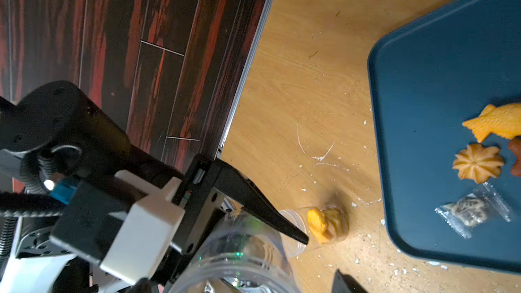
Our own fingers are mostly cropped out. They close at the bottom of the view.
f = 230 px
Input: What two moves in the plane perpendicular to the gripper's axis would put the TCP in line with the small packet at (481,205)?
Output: right by 27.6 cm and down by 7.8 cm
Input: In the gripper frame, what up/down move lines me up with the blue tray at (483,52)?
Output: up by 6.8 cm
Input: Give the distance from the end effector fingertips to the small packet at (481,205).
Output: around 32.6 cm
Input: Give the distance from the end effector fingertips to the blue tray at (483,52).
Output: around 38.4 cm
